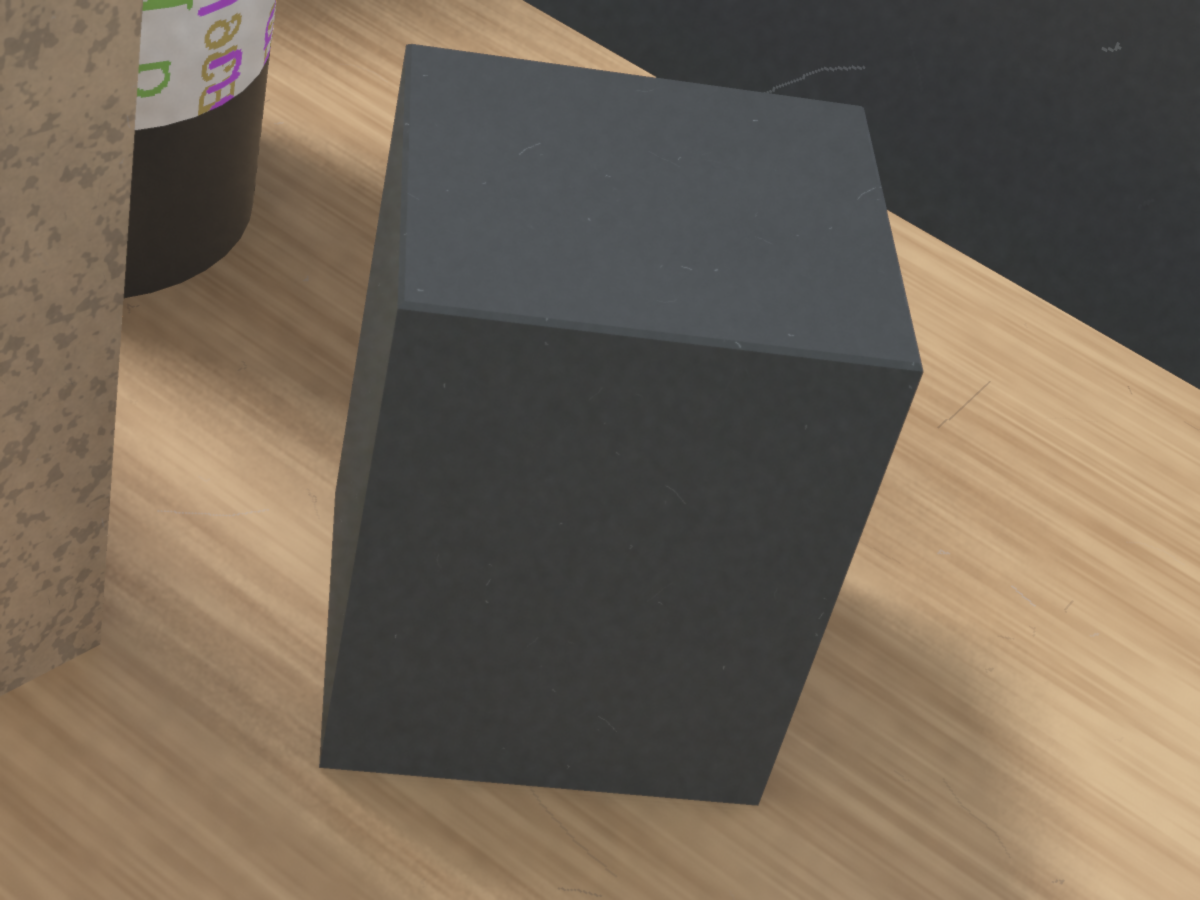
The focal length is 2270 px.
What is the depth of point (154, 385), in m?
0.424
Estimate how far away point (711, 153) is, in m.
0.340
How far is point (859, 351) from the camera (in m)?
0.312
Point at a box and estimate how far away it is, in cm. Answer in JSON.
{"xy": [607, 427], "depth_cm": 31.7}
